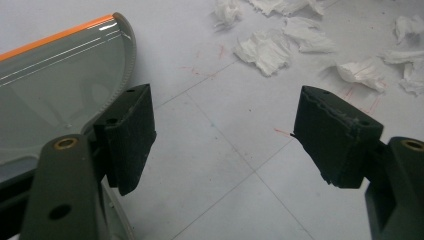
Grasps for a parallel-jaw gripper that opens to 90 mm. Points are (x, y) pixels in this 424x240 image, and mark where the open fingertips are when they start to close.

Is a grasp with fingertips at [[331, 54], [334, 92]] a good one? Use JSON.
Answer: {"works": false, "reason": "slips"}

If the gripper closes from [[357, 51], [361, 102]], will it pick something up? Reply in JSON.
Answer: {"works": true}

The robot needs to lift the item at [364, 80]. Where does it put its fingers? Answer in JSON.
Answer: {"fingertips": [[355, 57], [361, 95]]}

